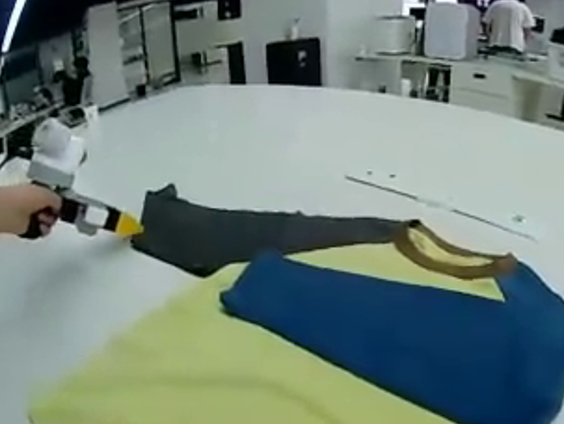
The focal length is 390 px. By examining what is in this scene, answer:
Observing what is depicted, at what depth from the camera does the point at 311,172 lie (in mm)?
630

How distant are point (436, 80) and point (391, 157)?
3209mm

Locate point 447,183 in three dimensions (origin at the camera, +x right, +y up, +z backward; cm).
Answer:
(24.2, 4.9, -54.5)

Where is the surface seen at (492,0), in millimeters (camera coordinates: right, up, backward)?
(2353, 2814, -3902)

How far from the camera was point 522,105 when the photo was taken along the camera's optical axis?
2.110 m

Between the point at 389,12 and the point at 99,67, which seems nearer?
the point at 389,12

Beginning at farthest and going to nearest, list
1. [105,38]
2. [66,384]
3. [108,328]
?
[105,38] → [108,328] → [66,384]

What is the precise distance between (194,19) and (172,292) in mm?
6756

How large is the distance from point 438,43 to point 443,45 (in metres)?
0.037

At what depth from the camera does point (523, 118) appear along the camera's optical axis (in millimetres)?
2200

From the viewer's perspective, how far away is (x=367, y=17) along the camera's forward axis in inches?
111.51

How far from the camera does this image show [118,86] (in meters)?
6.157

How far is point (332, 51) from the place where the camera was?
2.728m

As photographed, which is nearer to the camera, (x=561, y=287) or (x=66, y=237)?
(x=561, y=287)

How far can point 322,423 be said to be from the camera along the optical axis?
23.1cm

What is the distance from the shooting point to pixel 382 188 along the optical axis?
544 mm

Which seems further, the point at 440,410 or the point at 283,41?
the point at 283,41

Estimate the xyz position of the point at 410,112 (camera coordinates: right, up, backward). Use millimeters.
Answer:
(312, 264, -945)

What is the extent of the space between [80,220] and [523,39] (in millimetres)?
4644

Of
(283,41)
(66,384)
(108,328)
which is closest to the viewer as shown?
(66,384)

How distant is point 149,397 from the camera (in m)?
0.271

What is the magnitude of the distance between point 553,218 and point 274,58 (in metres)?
2.694

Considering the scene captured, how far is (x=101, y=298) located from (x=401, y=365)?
0.325 metres
